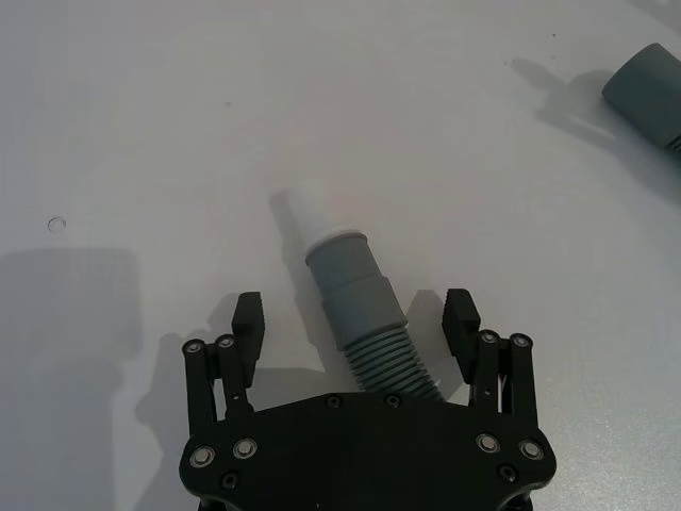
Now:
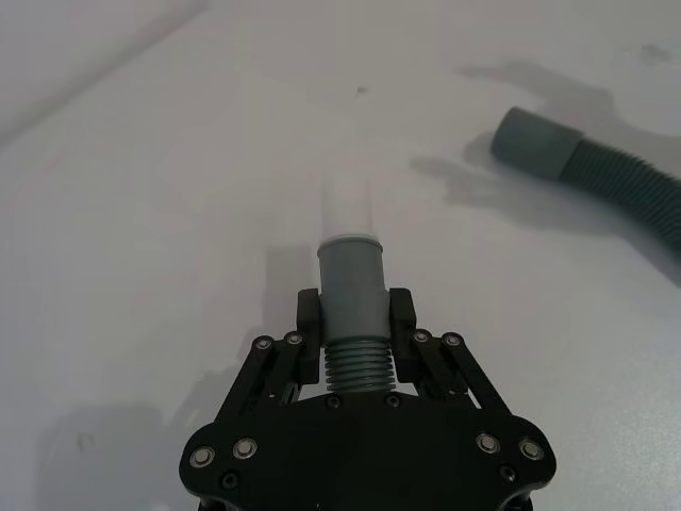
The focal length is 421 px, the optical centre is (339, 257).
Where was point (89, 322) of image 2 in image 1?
[121, 101]
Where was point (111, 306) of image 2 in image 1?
[149, 94]
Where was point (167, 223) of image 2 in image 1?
[238, 34]
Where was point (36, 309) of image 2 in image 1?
[68, 65]
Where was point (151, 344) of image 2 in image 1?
[178, 149]
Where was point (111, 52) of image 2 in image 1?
out of view
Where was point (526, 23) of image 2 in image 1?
out of view
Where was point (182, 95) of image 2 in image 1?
out of view
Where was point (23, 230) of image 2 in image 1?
out of view
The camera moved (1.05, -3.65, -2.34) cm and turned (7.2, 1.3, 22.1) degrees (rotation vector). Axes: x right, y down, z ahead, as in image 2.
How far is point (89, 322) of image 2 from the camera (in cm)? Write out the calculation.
In image 1: (121, 101)
Lens distortion: small
With the camera's turn undone = (121, 101) rotated by (-7.2, -1.3, -22.1) degrees = (82, 249)
Disparity in y = 249 - 322 = -73 px
Pixels from centre = 249 - 257 = -8 px
Depth = (focal length * move down - pixels from centre * move ahead) / disparity = (421 * (-3.65) - (-8) * (-2.34)) / (-73) = (-1536.65 - 18.72) / (-73) = -1555.37 / (-73) = 21.3 cm
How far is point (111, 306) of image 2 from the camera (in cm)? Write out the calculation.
In image 1: (149, 94)
Lens distortion: small
With the camera's turn undone = (149, 94) rotated by (-7.2, -1.3, -22.1) degrees = (106, 232)
Disparity in y = 232 - 306 = -74 px
Pixels from centre = 232 - 257 = -25 px
Depth = (focal length * move down - pixels from centre * move ahead) / disparity = (421 * (-3.65) - (-25) * (-2.34)) / (-74) = (-1536.65 - 58.5) / (-74) = -1595.15 / (-74) = 21.6 cm
